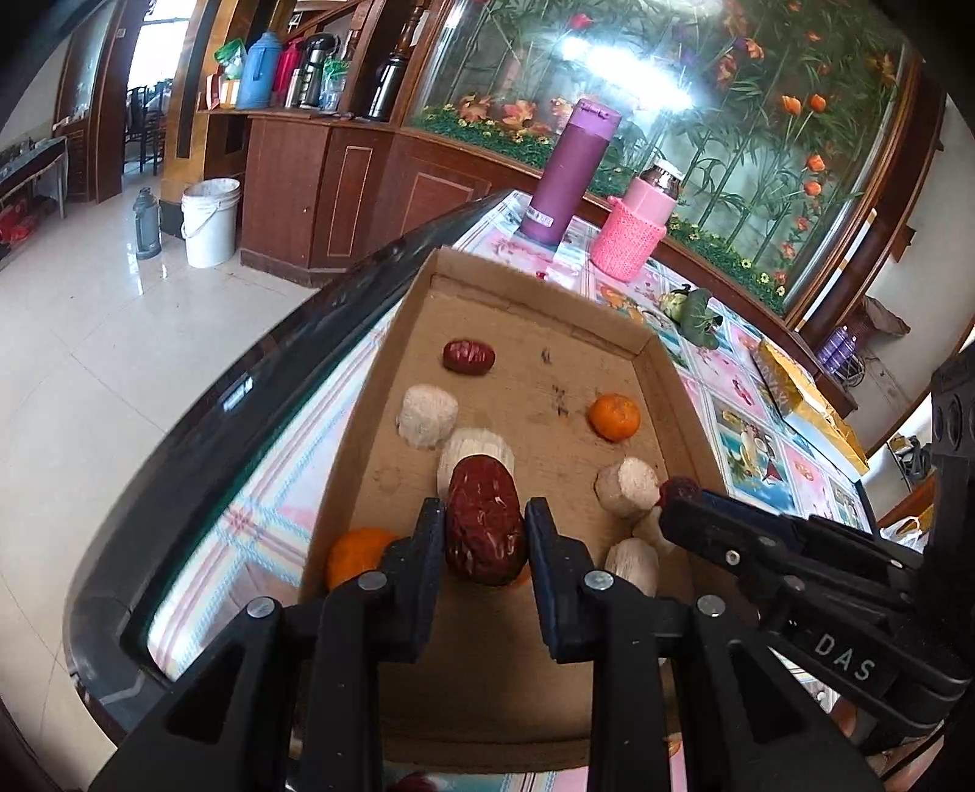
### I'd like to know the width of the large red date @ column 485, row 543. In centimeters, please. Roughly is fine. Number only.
2

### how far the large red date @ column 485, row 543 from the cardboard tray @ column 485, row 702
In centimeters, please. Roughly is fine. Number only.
8

